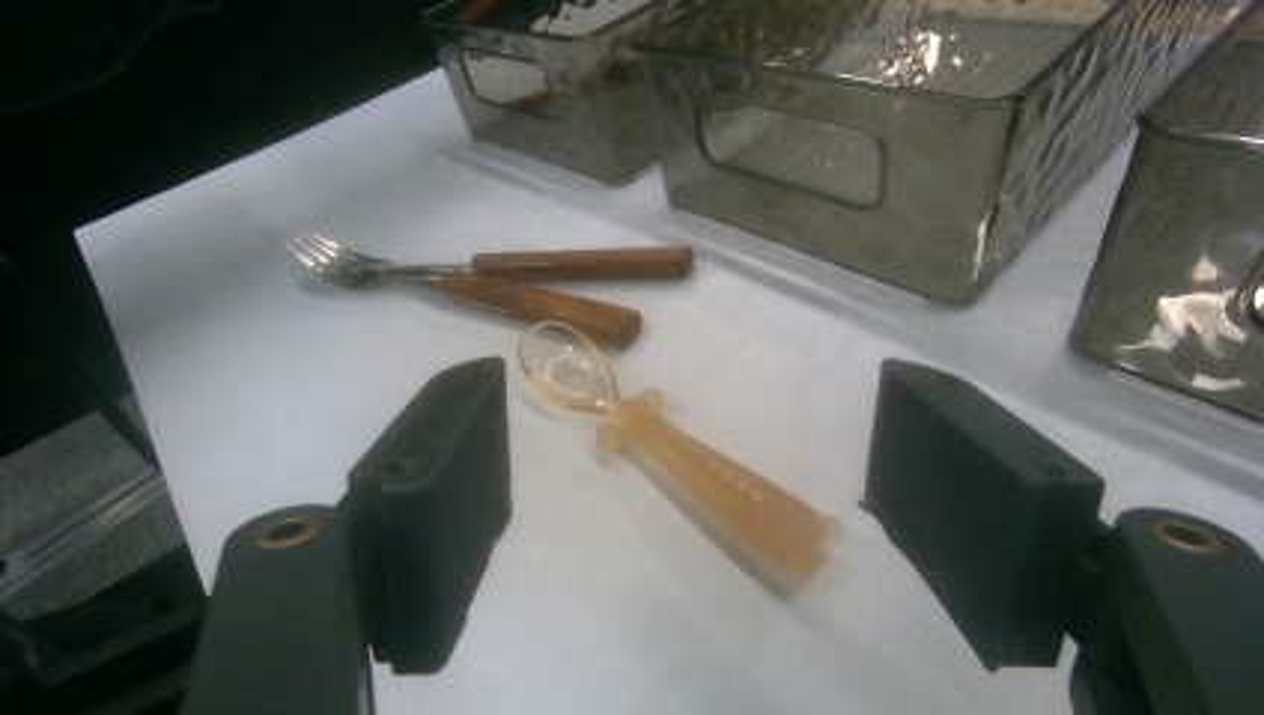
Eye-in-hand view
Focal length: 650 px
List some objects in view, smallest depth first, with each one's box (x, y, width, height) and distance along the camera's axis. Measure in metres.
translucent orange spoon: [519, 322, 319, 271]; 0.170 m
clear gray plastic bin: [1070, 6, 194, 417]; 0.171 m
clear gray plastic bin: [641, 0, 599, 304]; 0.198 m
wooden handle fork: [471, 247, 224, 33]; 0.274 m
clear gray plastic bin: [423, 0, 269, 182]; 0.320 m

